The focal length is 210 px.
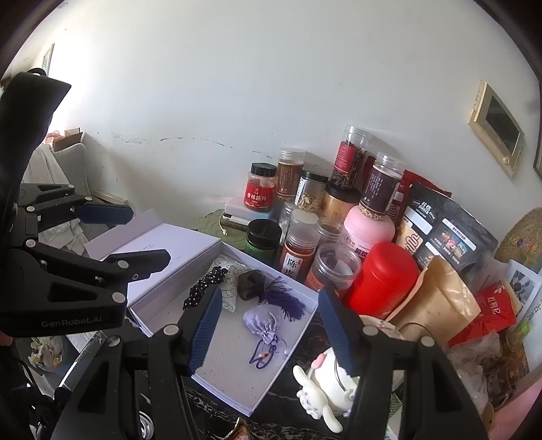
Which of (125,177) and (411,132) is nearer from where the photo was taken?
(411,132)

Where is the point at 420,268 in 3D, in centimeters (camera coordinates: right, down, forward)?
(27.7, 6.4, 30.4)

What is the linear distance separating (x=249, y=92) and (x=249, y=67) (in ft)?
0.226

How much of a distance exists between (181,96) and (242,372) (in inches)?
26.10

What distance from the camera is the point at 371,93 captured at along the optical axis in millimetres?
340

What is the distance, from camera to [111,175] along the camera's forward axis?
2.269 feet

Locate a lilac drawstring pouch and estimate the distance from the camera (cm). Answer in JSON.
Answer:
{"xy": [263, 323], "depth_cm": 30.4}

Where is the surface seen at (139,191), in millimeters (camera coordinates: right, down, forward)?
(-507, -166, 685)

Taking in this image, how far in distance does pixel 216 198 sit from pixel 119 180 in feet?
1.636

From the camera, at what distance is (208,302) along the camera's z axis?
9.9 centimetres

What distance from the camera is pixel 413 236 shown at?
0.337 meters

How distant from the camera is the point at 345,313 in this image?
9.0 cm

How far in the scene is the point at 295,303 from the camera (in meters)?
0.369

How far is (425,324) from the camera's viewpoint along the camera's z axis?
0.251 meters

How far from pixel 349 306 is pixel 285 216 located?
9.93 inches

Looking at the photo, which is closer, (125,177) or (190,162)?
(190,162)

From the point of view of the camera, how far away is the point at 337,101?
376 millimetres

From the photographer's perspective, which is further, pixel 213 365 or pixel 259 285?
pixel 259 285

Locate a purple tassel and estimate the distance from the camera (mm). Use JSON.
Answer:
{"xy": [284, 299], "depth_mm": 372}
